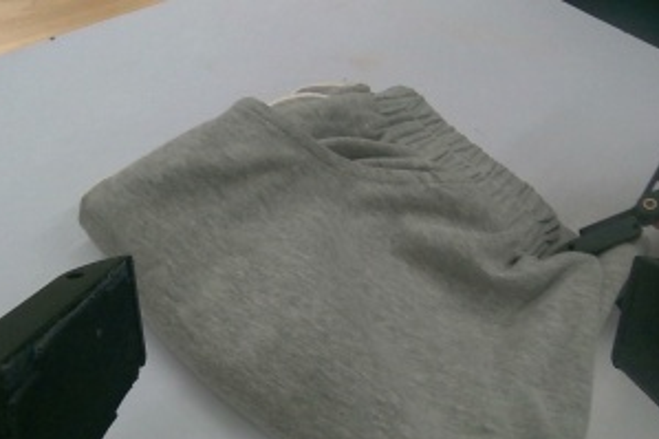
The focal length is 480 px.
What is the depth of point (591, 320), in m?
0.20
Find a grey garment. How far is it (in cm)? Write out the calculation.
Position in the image: (377, 320)
Opposite edges: (167, 143), (582, 435)
Size in pixels = √((582 - 167)² + (435 - 143)²) = 507 px
Real size ≈ 20.7 cm
Depth = focal length × real size / size in pixels = 480 × 20.7 / 507 = 19.6 cm
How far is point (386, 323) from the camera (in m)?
0.20
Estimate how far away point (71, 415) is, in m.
0.07
